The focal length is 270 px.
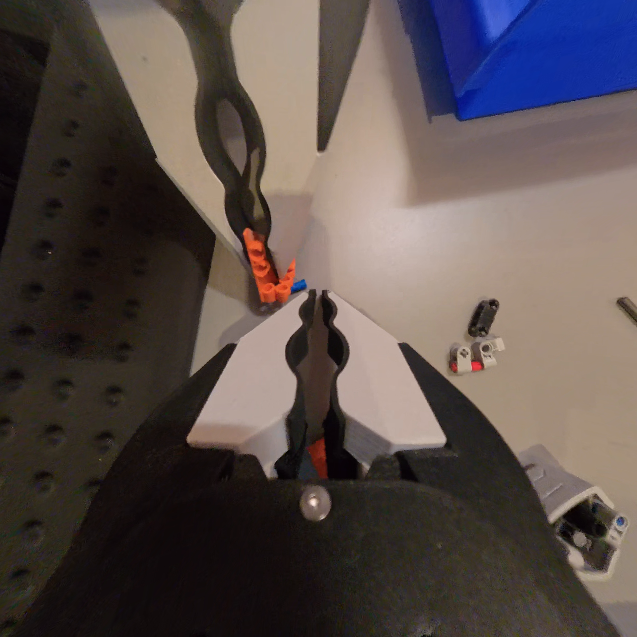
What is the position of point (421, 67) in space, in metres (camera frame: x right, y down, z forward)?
(0.065, -0.157, 0.167)

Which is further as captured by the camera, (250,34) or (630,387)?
(630,387)

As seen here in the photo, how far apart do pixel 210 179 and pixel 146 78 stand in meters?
0.031

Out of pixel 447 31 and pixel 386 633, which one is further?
pixel 447 31

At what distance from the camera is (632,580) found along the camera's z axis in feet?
0.486

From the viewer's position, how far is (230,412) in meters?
0.070

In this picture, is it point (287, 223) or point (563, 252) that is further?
point (563, 252)

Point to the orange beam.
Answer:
[262,265]

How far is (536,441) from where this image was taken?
153 millimetres

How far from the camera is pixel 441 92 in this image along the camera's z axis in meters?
0.167

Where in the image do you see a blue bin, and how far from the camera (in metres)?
(534,51), 0.120 metres

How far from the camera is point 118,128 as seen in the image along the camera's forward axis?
138 mm

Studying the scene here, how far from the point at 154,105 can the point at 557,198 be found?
0.214m

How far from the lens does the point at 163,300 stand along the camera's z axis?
0.441ft

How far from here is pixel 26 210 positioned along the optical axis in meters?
0.133

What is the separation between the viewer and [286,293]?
135 millimetres

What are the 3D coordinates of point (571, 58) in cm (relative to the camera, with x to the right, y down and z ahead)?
(12.2, -12.5, 12.9)

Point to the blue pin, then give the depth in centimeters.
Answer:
(298,285), 15.3 centimeters

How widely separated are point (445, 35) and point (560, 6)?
0.174 ft

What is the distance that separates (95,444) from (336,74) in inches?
7.05
